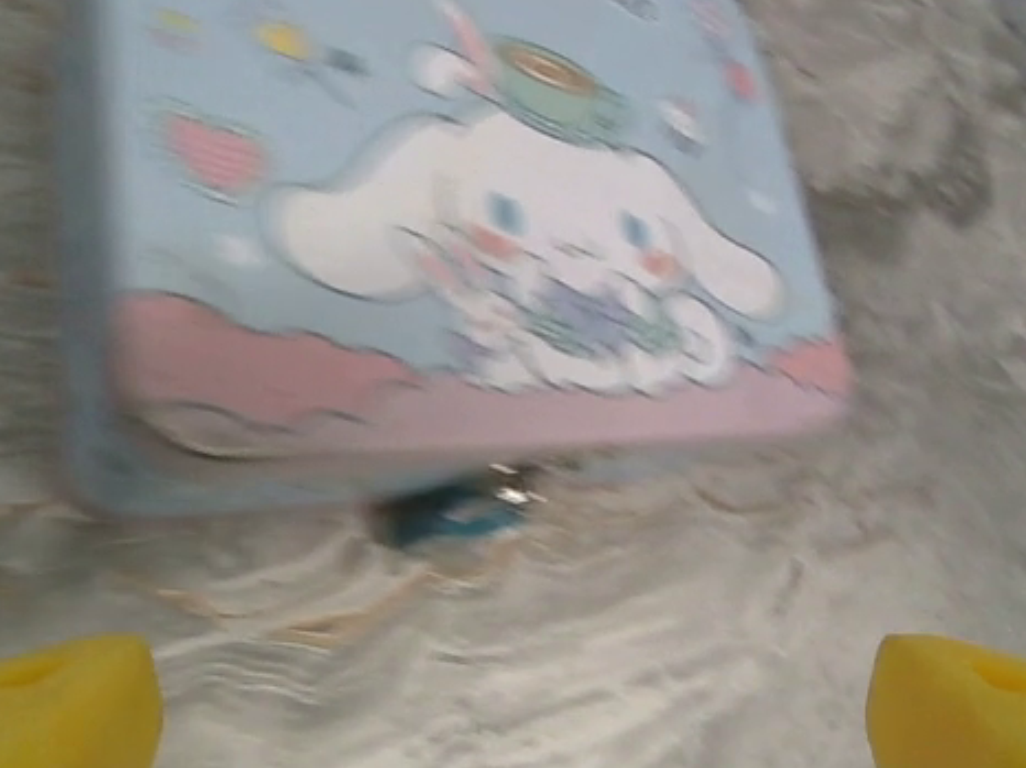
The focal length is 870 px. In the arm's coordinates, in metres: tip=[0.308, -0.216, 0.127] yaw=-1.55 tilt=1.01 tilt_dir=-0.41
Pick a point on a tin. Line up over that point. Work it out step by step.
Tin: pixel (445, 205)
Spot straight below the gripper: (212, 720)
Error right in the image ≈ 0.009 m
Error up in the image ≈ 0.087 m
Image right, in the arm's axes = (cos(yaw), sin(yaw)) = (cos(-1.55), sin(-1.55)) = (0.021, -1.000)
Image up, in the arm's axes = (-sin(yaw), cos(yaw)) = (1.000, 0.021)
Move = error right × image right + error up × image up = 0.009 × (0.021, -1.000) + 0.087 × (1.000, 0.021) = (0.087, -0.007) m
Target = tip + move = (0.308, -0.216) + (0.087, -0.007) = (0.395, -0.223) m
Length of the move = √(0.087² + (-0.007)²) = 0.087 m
Lined up before moving (within 0.02 m)? 0.087 ≥ 0.02, so no
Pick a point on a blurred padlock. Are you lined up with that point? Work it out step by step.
Blurred padlock: pixel (456, 518)
Spot straight below the gripper: (212, 720)
Error right in the image ≈ 0.042 m
Error up in the image ≈ 0.044 m
Image right, in the arm's axes = (cos(yaw), sin(yaw)) = (cos(-1.55), sin(-1.55)) = (0.021, -1.000)
Image up, in the arm's axes = (-sin(yaw), cos(yaw)) = (1.000, 0.021)
Move = error right × image right + error up × image up = 0.042 × (0.021, -1.000) + 0.044 × (1.000, 0.021) = (0.045, -0.041) m
Target = tip + move = (0.308, -0.216) + (0.045, -0.041) = (0.353, -0.257) m
Length of the move = √(0.045² + (-0.041)²) = 0.061 m
Lined up (within 0.02 m)? 0.061 ≥ 0.02, so no
